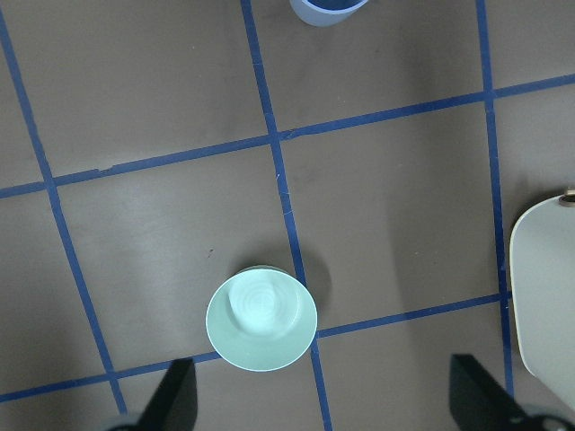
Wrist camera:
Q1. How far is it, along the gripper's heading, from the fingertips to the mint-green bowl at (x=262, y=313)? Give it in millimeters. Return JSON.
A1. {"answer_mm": 318}

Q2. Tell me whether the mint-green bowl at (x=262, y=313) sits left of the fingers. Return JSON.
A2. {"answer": true}

